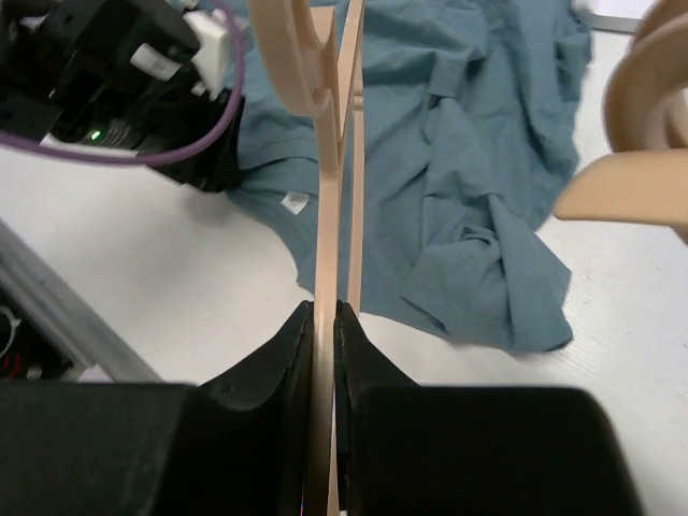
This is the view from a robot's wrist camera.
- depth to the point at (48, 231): 54.4 cm
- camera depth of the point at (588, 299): 37.8 cm
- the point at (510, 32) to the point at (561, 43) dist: 5.4 cm
